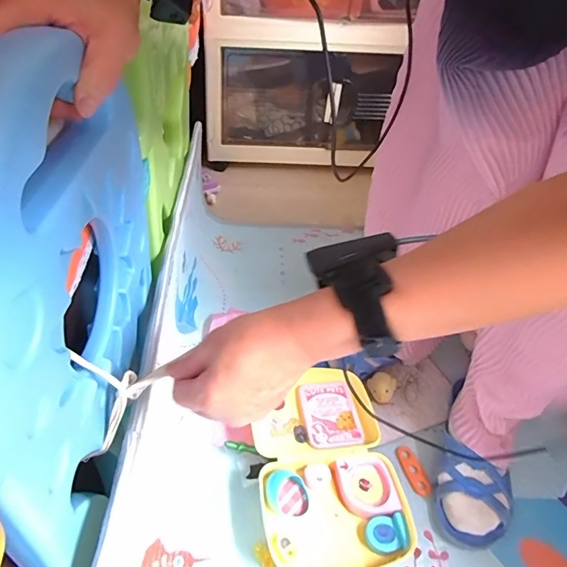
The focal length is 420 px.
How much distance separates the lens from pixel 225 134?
127.7 cm

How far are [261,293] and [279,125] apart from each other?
0.632 meters

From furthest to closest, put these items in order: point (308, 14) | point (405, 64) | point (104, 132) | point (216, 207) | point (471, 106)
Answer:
point (216, 207) → point (308, 14) → point (405, 64) → point (471, 106) → point (104, 132)

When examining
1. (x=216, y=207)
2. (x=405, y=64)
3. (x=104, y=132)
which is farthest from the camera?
(x=216, y=207)

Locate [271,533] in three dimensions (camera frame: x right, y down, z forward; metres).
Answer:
(-0.018, 0.322, 0.561)

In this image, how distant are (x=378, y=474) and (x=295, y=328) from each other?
1.391 feet

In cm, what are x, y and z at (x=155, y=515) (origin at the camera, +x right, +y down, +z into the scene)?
(-17.8, 31.5, 57.4)

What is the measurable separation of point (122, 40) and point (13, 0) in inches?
2.48

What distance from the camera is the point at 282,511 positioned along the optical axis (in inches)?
23.03

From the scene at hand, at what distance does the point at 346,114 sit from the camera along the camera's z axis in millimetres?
1252

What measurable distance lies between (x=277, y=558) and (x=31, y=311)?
1.568ft

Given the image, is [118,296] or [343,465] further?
[343,465]

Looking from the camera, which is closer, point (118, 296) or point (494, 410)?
point (118, 296)

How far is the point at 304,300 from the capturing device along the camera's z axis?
0.312 meters

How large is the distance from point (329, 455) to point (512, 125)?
49.6 cm

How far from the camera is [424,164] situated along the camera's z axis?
63.3 cm

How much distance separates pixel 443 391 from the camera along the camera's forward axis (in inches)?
30.63

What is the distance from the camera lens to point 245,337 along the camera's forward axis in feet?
1.024

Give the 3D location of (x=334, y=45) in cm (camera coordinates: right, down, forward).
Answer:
(13.0, -62.5, 108.7)

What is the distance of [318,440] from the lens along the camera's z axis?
654 millimetres

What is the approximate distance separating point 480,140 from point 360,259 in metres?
0.292

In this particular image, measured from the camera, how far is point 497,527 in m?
0.635

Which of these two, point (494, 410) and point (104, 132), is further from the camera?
point (494, 410)
